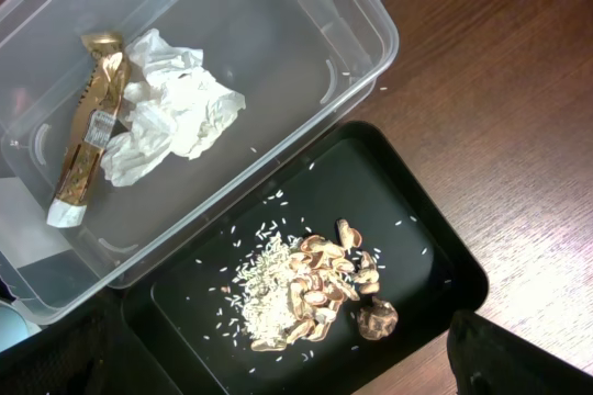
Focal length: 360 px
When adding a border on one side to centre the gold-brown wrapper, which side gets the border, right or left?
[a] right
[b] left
b
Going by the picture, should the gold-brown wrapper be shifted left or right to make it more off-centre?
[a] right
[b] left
b
